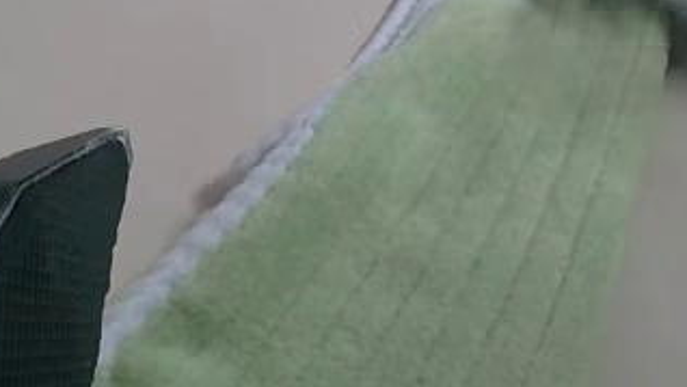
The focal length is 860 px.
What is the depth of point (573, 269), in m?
0.247
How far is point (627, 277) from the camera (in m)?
0.247
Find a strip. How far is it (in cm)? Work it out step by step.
Location: (413, 299)
Edges: (206, 213), (593, 328)
Apparent size = √((593 - 206)² + (328 - 213)²) = 404 px
Real size ≈ 11.0 cm
Depth = focal length × real size / apparent size = 860 × 11.0 / 404 = 23.4 cm
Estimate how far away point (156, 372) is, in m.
0.197
